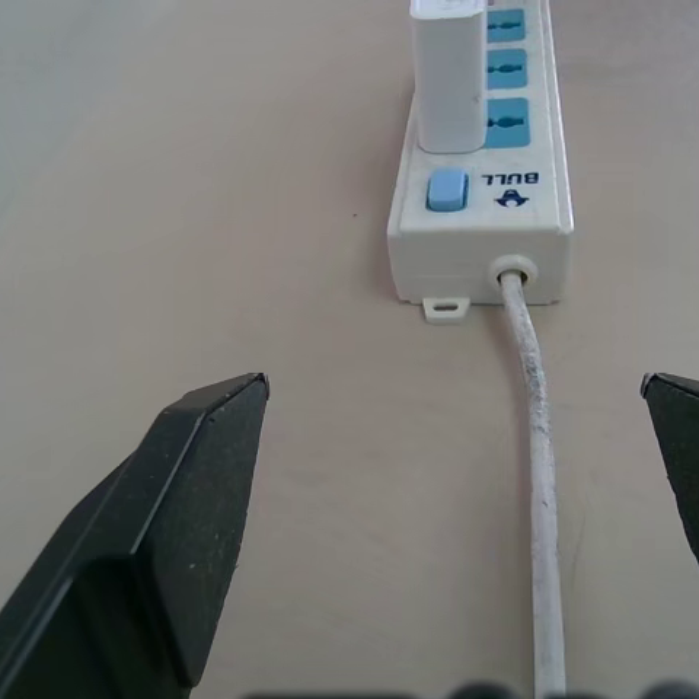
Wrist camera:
The real-world width of the small blue switch near 446,191 is close to 1.3 centimeters.
In this image, the depth of the charger near 450,74 is roughly 18.1 centimeters.
Relative to the camera, the small blue switch near 446,191 sits at a depth of 18.5 centimeters.
